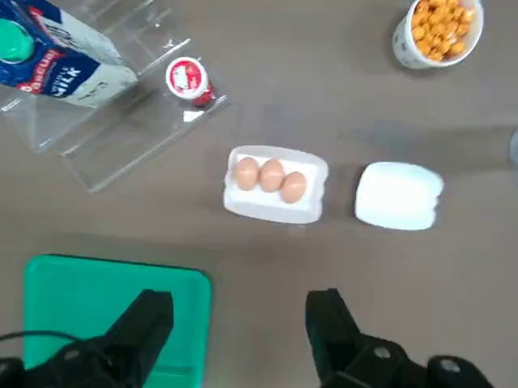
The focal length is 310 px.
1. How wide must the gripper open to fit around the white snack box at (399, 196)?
15.1 centimeters
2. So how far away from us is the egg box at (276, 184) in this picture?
54.3 centimeters
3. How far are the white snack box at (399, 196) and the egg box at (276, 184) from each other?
22.3 centimeters
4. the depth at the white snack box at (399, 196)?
55.9 centimeters
